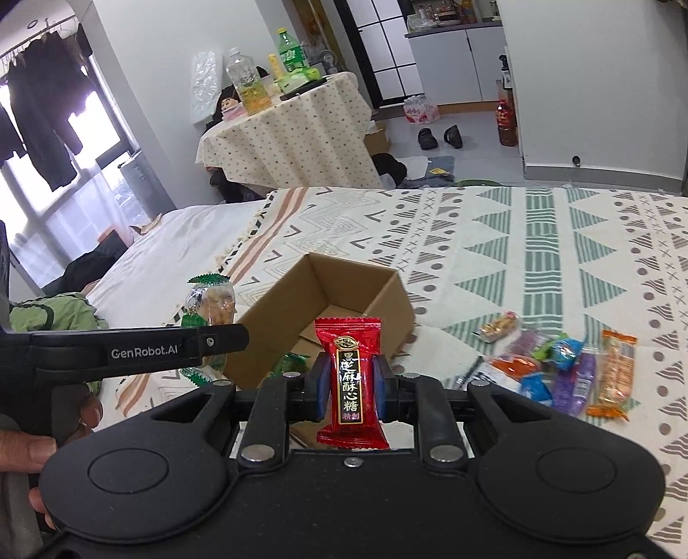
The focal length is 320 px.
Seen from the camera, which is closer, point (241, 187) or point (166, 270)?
point (166, 270)

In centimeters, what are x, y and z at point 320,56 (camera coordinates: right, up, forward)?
(-31.8, 216.1, 250.8)

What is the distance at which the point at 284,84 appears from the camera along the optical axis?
82.1 cm

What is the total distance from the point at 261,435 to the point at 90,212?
2996 mm

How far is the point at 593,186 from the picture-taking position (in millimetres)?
1162

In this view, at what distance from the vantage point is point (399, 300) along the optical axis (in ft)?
1.128

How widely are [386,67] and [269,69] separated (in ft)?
5.909

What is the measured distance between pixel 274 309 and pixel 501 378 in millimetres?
283

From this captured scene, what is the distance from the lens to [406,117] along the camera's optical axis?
237.7 centimetres

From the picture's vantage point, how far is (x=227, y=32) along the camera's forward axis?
1.296 metres

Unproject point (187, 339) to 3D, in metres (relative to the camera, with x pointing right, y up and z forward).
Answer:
(-0.075, -0.026, 0.130)

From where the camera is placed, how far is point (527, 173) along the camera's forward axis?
1.355 meters

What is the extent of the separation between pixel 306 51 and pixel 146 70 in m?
1.812

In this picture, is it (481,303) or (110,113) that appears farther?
(110,113)

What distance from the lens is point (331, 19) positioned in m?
2.419

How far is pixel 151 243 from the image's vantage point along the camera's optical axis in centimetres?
105.7

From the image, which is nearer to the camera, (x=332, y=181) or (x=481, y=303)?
(x=481, y=303)

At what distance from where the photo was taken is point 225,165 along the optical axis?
0.883 m

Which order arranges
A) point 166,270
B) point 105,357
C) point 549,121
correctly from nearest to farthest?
point 105,357
point 166,270
point 549,121

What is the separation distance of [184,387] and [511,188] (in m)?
0.689

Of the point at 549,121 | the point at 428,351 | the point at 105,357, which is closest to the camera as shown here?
the point at 105,357

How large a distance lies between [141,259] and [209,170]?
84.8cm

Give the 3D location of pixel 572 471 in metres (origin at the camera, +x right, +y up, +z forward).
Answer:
(0.042, -0.036, 0.042)
